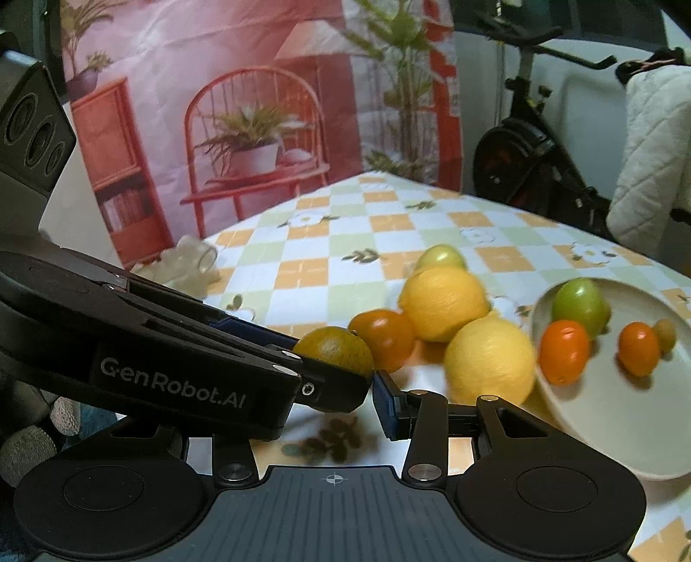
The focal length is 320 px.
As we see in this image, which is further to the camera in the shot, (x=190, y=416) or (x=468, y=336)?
(x=468, y=336)

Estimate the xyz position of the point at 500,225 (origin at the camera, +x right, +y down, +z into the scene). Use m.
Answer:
(0.222, -0.102, 0.376)

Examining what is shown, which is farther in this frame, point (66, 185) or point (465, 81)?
point (465, 81)

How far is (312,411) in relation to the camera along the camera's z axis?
19.6cm

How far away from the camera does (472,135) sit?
1.28 meters

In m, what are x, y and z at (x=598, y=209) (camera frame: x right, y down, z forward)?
(0.764, -0.267, 0.661)

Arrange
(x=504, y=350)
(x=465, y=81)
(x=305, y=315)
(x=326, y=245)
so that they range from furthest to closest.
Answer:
1. (x=465, y=81)
2. (x=326, y=245)
3. (x=305, y=315)
4. (x=504, y=350)

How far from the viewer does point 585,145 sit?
2.872 ft

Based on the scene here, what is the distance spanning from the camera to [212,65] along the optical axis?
0.67 meters

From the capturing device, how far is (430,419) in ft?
0.27

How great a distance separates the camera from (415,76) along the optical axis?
816mm

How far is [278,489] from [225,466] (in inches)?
0.54

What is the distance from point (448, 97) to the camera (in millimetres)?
873

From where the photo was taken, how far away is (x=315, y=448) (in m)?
0.17

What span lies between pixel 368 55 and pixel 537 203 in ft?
2.57

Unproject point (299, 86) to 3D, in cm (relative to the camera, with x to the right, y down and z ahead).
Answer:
(-9.3, -61.6, 77.0)

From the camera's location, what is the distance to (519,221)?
0.38 meters

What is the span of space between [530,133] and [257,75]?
933 mm

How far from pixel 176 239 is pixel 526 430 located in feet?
3.37

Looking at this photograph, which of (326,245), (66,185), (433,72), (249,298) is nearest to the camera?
(249,298)

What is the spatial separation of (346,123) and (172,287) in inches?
31.37

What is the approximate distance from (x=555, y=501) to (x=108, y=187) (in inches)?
41.87

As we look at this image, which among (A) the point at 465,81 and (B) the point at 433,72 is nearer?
(B) the point at 433,72
